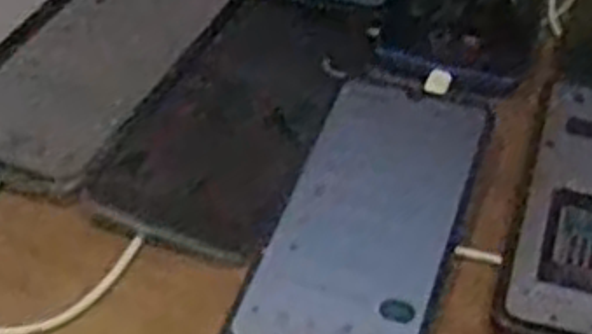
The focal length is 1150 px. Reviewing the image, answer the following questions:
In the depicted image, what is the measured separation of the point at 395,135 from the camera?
1.694ft

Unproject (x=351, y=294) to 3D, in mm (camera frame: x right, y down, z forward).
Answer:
(22, 49, 444)

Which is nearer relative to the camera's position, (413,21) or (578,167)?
(578,167)

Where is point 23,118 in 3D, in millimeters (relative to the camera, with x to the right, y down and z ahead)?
(-122, -22, 529)

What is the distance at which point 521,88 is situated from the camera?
0.554 meters

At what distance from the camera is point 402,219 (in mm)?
473

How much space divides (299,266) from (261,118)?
94 mm

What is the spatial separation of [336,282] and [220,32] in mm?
178

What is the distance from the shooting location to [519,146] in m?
0.520

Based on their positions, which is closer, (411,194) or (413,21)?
(411,194)

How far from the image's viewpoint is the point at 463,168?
1.634 ft

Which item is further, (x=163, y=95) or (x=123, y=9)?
(x=123, y=9)

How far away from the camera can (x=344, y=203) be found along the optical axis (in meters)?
0.480

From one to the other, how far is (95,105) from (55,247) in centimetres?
8.3

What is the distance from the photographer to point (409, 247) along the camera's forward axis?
46.1 centimetres

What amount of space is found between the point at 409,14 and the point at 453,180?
0.433ft

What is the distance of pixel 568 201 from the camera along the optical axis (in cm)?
49.0

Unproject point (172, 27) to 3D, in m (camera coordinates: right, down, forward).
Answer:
(-0.062, -0.070, 0.584)

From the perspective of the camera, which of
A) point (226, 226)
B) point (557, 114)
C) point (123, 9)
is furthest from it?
point (123, 9)

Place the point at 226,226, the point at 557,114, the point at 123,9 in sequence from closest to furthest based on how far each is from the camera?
the point at 226,226
the point at 557,114
the point at 123,9

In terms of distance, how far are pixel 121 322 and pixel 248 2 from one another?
211mm

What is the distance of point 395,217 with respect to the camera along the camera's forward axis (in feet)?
1.552

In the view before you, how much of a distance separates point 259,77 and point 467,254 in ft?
0.455
